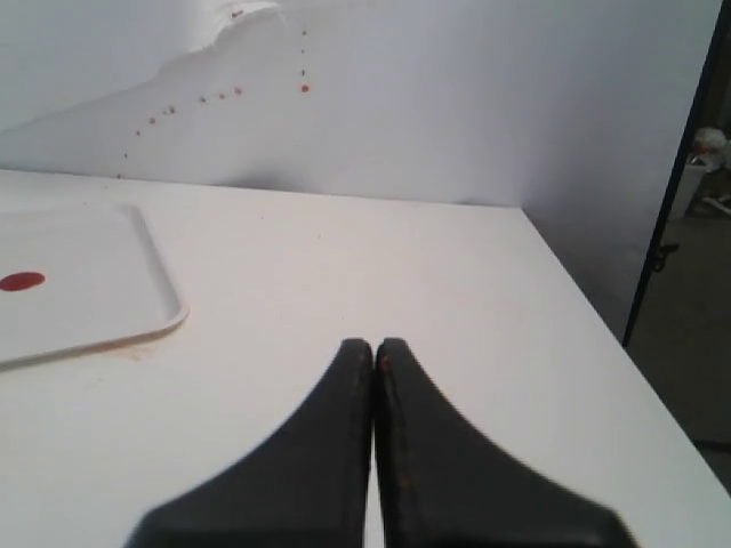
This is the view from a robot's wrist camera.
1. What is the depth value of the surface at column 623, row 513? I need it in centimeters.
approx. 34.1cm
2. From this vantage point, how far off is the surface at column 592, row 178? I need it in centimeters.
approx. 76.4cm
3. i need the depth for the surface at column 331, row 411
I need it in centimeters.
approx. 8.5cm
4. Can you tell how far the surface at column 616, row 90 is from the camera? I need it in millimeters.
approx. 703mm
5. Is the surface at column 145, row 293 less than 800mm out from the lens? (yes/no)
yes
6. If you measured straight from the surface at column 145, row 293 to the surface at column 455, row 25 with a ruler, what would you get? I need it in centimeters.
approx. 45.1cm
